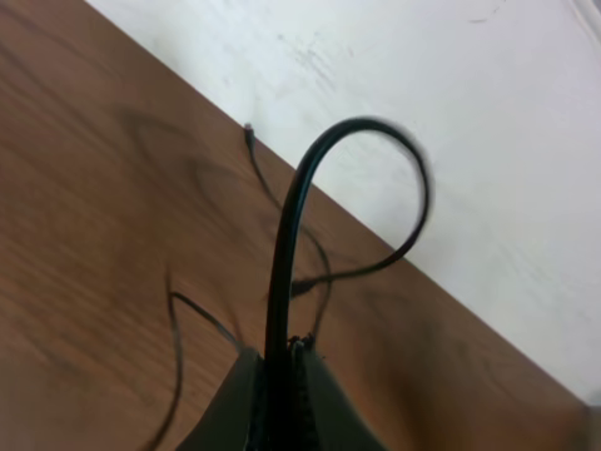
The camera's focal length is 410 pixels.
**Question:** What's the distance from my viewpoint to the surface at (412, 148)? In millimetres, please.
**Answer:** 497 millimetres

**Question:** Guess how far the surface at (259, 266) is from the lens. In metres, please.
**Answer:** 0.492 metres

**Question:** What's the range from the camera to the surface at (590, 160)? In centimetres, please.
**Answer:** 44.8 centimetres

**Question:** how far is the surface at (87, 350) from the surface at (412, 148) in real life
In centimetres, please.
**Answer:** 41.0 centimetres

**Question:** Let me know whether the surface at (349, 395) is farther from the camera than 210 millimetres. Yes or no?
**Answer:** yes

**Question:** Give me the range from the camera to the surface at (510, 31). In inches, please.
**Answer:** 14.5 inches

